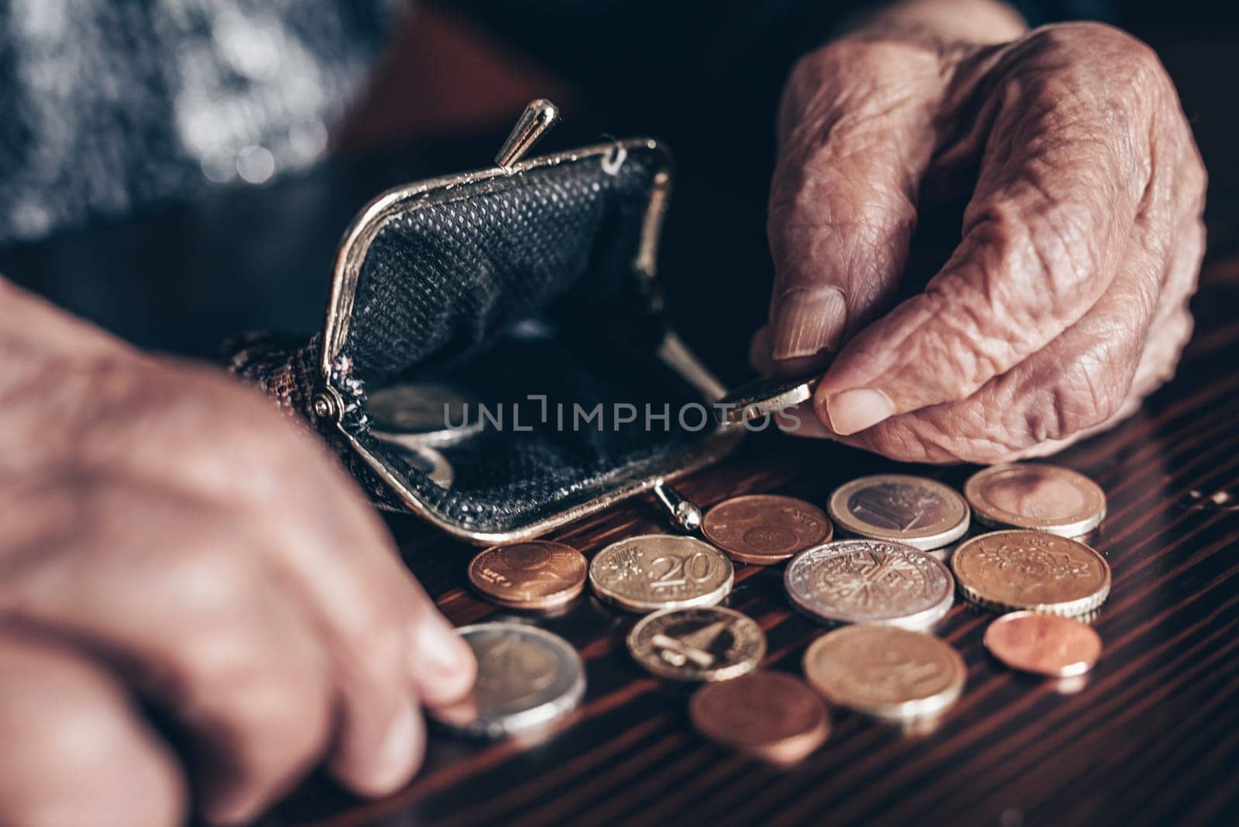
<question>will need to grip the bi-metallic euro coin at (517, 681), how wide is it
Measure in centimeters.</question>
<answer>Approx. 2.1 cm</answer>
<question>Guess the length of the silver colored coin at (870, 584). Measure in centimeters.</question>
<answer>Approx. 2.7 cm</answer>
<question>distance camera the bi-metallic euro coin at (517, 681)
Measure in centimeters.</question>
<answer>Approx. 23.5 cm</answer>
